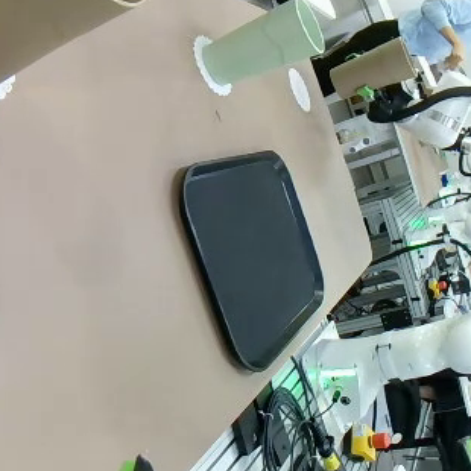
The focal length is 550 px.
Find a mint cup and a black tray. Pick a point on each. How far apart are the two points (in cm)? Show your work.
Mint cup: pixel (283, 38), depth ≈ 66.9 cm
Black tray: pixel (249, 237), depth ≈ 73.5 cm
Offset in the image plane ≈ 26.4 cm
Depth offset = 73.5 - 66.9 = 6.6 cm
Distance = sqrt(offset in the image plane^2 + depth offset^2) = sqrt(26.4^2 + 6.6^2) = 27.2 cm
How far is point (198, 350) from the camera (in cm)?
58.3
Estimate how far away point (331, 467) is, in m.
1.091
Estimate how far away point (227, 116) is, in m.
0.763
